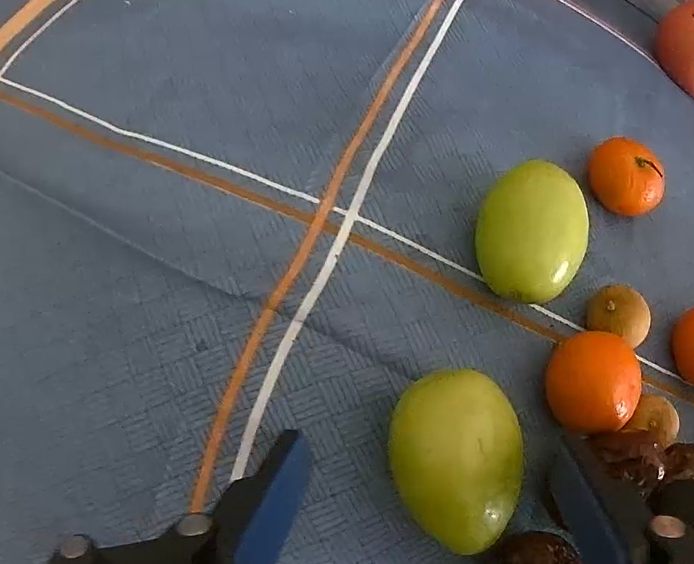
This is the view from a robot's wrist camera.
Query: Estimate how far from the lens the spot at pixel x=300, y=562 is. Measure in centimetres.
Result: 11.5
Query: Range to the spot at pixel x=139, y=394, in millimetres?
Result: 126
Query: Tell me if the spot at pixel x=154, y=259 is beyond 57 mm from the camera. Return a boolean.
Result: True
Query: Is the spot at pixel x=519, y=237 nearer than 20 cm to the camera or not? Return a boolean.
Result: True
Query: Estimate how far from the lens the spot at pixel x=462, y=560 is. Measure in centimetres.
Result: 12.1
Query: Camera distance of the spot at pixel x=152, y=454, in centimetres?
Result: 12.0
